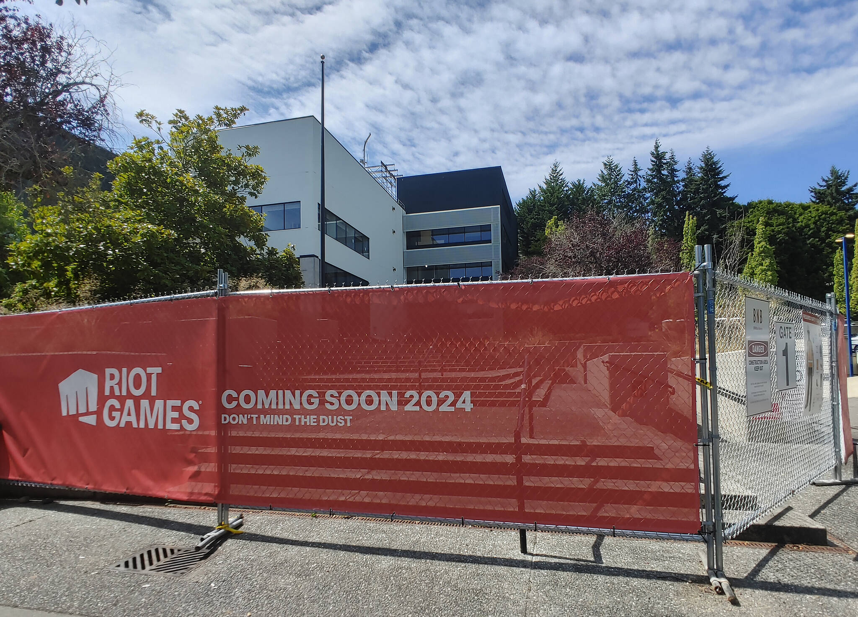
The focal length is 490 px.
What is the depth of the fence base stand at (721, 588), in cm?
322.1
